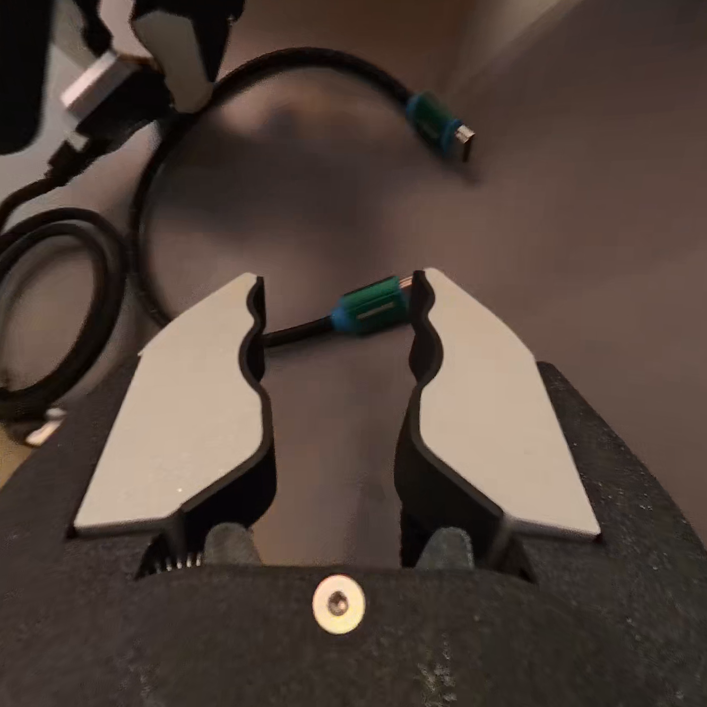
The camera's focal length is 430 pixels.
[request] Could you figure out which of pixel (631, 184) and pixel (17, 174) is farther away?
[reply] Pixel (17, 174)
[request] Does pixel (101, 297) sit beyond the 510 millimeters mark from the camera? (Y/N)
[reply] N
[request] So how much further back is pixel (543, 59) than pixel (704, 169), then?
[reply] About 25 millimeters
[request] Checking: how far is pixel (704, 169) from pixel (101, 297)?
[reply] About 273 millimeters
